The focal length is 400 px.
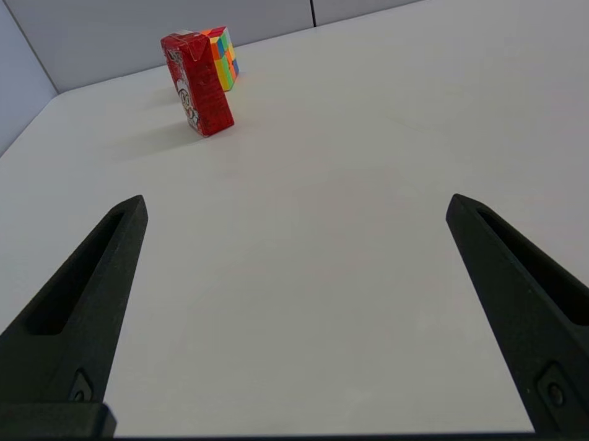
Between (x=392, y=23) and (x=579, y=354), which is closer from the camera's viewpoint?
(x=579, y=354)

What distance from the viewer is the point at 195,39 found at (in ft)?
1.090

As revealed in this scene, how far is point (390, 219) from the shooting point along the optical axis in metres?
0.252

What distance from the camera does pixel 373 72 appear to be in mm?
423

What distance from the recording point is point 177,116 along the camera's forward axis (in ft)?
1.425

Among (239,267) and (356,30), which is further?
(356,30)

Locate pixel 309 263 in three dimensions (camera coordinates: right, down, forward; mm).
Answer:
(9, 26, 236)

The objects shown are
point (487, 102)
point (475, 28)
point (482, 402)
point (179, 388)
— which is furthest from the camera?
point (475, 28)

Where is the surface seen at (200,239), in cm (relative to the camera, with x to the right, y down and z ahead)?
(-6.5, 1.3, 27.0)

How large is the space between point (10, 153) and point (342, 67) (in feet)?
1.308

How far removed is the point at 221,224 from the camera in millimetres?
278

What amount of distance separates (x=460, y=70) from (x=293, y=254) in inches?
10.64

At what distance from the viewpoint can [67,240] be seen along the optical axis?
11.72 inches

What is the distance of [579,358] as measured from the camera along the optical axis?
7.2 centimetres

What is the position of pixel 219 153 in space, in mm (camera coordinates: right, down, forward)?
(-68, -60, 356)

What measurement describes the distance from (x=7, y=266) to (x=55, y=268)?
0.046 m

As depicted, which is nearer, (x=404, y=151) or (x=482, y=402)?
(x=482, y=402)

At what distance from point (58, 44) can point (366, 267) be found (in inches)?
22.52

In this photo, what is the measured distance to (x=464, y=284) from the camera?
206 millimetres

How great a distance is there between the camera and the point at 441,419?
0.525 ft

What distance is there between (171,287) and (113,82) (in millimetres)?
459

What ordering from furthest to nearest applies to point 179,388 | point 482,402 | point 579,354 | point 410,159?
point 410,159 → point 179,388 → point 482,402 → point 579,354

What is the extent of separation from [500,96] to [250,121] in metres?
0.220
